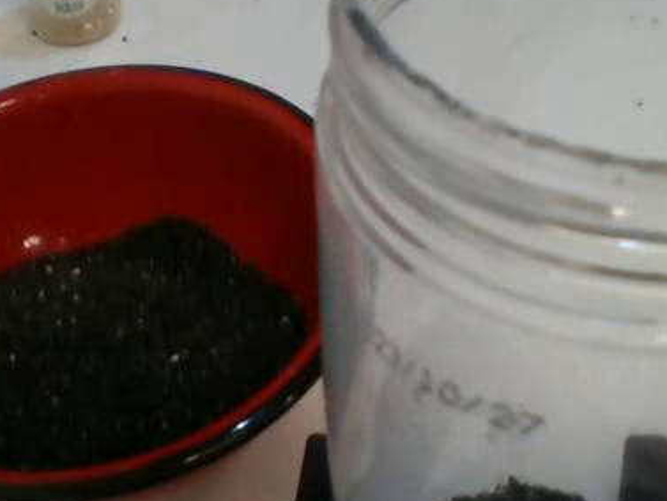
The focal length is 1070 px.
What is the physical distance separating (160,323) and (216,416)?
0.132ft

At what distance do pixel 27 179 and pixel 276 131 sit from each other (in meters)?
0.086

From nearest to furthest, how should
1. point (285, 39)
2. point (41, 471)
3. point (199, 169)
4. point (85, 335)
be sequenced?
point (41, 471) → point (85, 335) → point (199, 169) → point (285, 39)

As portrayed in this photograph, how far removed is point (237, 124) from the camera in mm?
329

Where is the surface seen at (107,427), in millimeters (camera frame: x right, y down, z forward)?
(-58, 46, 272)

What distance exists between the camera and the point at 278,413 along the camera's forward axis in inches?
9.93

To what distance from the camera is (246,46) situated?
0.440 m

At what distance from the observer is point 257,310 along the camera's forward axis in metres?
0.313

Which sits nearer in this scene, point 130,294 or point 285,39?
point 130,294

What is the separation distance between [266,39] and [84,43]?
77mm

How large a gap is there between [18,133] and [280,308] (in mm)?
102

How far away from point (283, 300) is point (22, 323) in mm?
78

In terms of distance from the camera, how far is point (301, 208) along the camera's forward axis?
0.317 m

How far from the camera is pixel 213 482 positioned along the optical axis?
30.1 centimetres

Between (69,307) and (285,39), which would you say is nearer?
(69,307)

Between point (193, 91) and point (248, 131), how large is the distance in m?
0.022

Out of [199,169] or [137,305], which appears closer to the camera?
[137,305]

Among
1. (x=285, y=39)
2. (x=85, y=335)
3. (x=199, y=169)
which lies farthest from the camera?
(x=285, y=39)

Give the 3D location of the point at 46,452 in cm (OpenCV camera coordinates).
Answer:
(-7.2, 5.1, 26.5)

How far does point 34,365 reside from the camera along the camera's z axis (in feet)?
0.916

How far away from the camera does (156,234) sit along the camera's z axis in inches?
13.81

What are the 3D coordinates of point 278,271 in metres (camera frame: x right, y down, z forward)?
(-0.017, 0.007, 0.332)

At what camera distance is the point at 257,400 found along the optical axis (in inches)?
9.90
